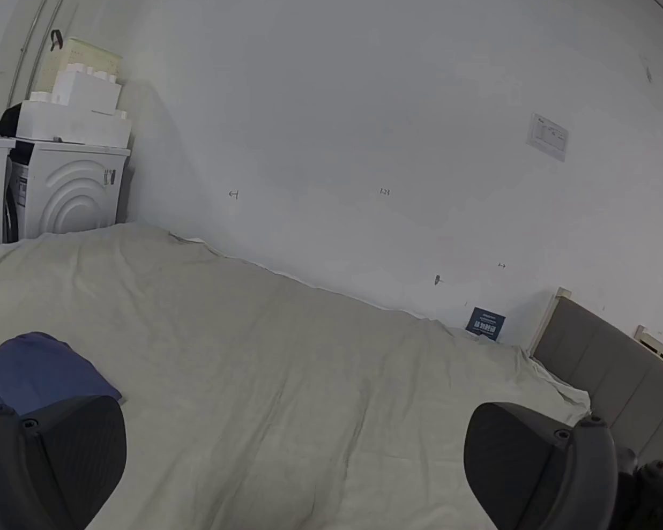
which nearer the spot at pixel (266, 26) vs the spot at pixel (89, 424): The spot at pixel (89, 424)
viewer distance to the spot at pixel (203, 95): 1.218 metres
depth to the spot at pixel (144, 81): 1.221 metres
